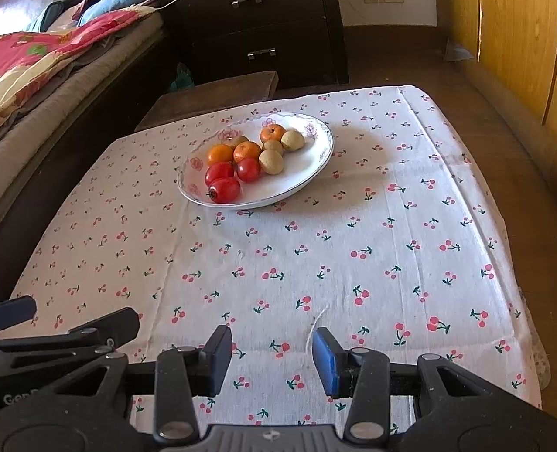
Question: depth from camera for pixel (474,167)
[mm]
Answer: About 335 mm.

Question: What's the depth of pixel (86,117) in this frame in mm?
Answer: About 583 mm.

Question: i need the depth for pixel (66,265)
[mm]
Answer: About 360 mm.

